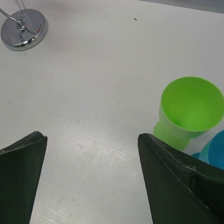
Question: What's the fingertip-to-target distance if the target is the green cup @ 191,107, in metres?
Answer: 0.238 metres

